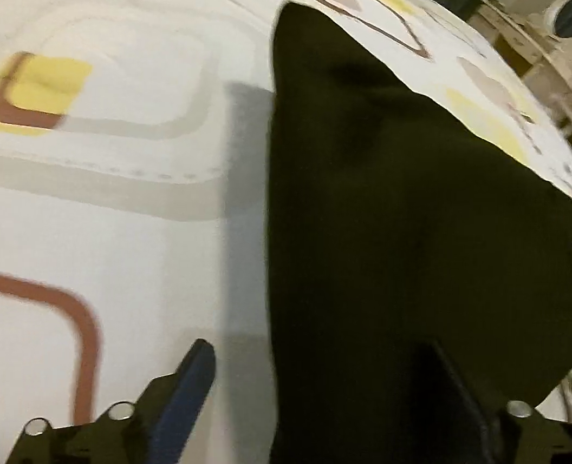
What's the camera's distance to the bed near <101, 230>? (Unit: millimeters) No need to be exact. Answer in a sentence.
From the viewpoint of this photo, the bed near <101, 230> is 127 millimetres away.
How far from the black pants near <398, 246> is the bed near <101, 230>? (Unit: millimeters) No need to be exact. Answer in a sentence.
In the real scene, the bed near <101, 230> and the black pants near <398, 246> are separated by 128 millimetres, point to point.
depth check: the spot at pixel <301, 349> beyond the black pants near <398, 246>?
Nope
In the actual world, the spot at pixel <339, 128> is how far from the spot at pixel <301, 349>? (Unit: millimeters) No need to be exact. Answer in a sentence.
Measured point to point, the spot at pixel <339, 128> and the spot at pixel <301, 349> are 107 millimetres apart.
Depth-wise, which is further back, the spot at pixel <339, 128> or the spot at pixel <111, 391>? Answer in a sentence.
Between the spot at pixel <339, 128> and the spot at pixel <111, 391>, the greater distance from the camera belongs to the spot at pixel <339, 128>.
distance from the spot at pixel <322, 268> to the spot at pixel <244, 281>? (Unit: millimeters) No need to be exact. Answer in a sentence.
The segment joining the spot at pixel <322, 268> and the spot at pixel <244, 281> has a length of 40 millimetres.
